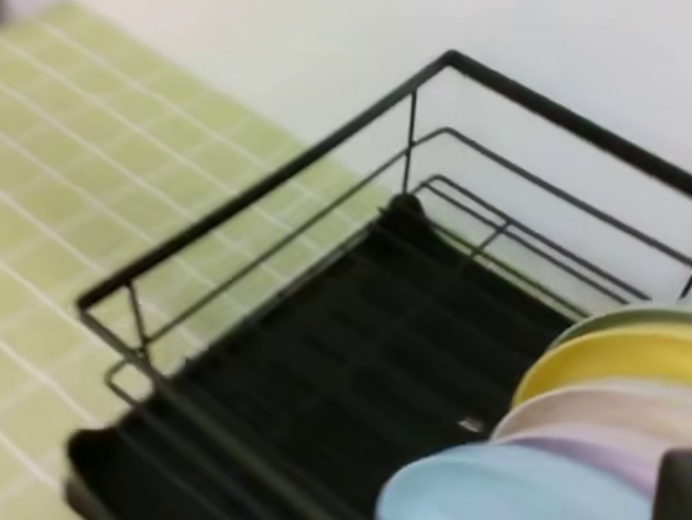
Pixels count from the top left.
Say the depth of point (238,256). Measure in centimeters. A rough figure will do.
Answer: 69 centimetres
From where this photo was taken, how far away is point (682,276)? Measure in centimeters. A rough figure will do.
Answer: 63 centimetres
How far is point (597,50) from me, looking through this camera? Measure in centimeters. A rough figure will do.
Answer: 57 centimetres
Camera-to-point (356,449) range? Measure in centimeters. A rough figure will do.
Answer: 56 centimetres
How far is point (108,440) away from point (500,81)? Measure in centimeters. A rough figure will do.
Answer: 34 centimetres
